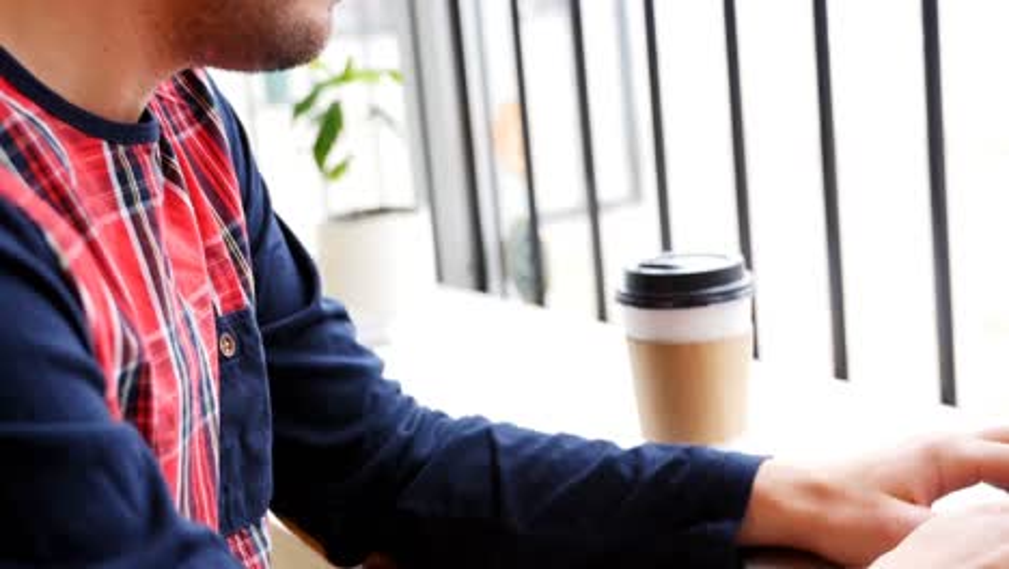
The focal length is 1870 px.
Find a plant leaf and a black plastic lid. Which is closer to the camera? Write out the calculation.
Plant leaf: at (328, 134), depth ~ 177.7 cm
Black plastic lid: at (686, 281), depth ~ 131.6 cm
Compare the depths: 131.6 < 177.7
Closer: black plastic lid
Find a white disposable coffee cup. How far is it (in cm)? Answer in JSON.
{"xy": [690, 345], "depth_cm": 131.4}
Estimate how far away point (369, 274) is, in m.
1.75
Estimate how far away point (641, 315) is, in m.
1.33
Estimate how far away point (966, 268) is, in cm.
149.8
